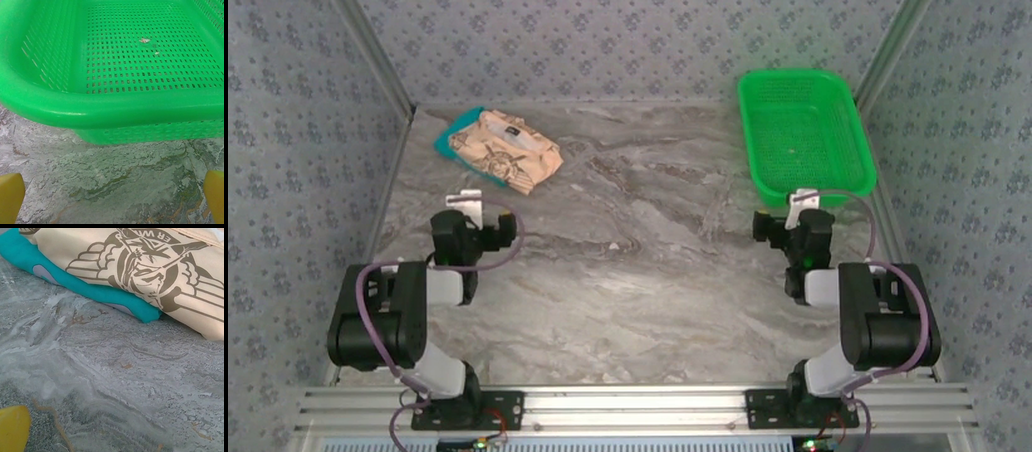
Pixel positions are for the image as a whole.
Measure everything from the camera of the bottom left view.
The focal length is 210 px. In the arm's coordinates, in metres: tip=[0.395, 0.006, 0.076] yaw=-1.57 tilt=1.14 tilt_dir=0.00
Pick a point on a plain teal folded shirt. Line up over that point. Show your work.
Plain teal folded shirt: at (89, 292)
Going straight down, the gripper lands at: (131, 446)
Error right in the picture ~ -0.041 m
Error up in the picture ~ 0.137 m
Picture right, in the arm's axes = (cos(yaw), sin(yaw)) = (cos(-1.57), sin(-1.57)) = (0.001, -1.000)
Picture up, in the arm's axes = (-sin(yaw), cos(yaw)) = (1.000, 0.001)
Move = error right * picture right + error up * picture up = -0.041 * (0.001, -1.000) + 0.137 * (1.000, 0.001) = (0.137, 0.041) m
Goal = tip + move = (0.395, 0.006) + (0.137, 0.041) = (0.532, 0.047) m
Distance to move = sqrt(0.137**2 + 0.041**2) = 0.143 m
Lined up before moving (within 0.02 m)? 0.143 >= 0.02, so no
